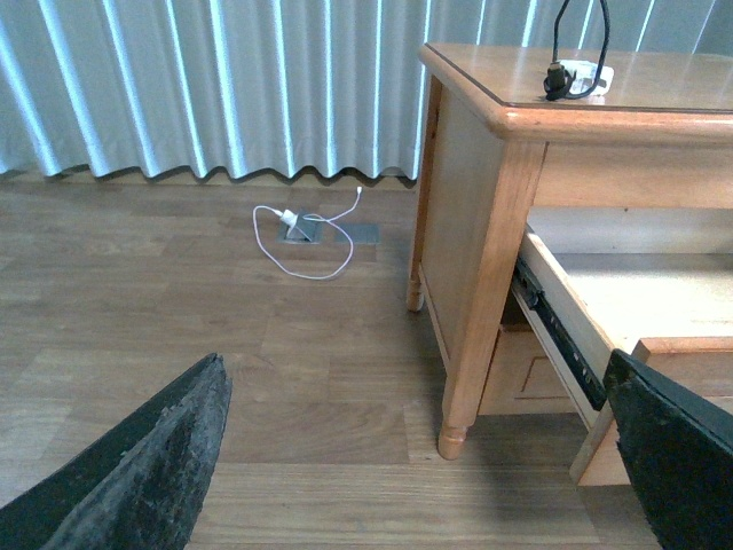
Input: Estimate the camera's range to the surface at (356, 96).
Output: 137.7 centimeters
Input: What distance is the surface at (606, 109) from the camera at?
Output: 38.0 centimeters
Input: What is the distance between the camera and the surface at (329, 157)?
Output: 146.6 centimeters
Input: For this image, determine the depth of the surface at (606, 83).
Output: 40.7 centimeters
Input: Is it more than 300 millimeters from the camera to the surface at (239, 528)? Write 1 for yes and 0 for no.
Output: 1
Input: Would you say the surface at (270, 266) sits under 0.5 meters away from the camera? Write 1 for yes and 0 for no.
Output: 0
